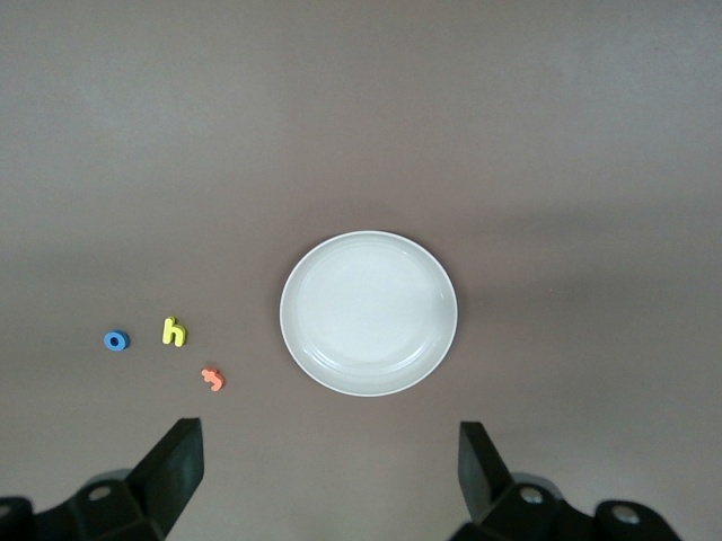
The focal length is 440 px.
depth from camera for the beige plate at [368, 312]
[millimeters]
Approx. 507 millimeters.

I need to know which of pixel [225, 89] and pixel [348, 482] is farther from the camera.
Pixel [348, 482].

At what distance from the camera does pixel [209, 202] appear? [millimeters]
Approx. 478 millimeters.

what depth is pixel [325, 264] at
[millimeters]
Approx. 489 millimeters.

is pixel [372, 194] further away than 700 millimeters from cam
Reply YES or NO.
NO.

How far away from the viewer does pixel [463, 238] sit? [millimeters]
Approx. 485 millimeters.

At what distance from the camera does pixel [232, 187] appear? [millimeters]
Approx. 473 millimeters.

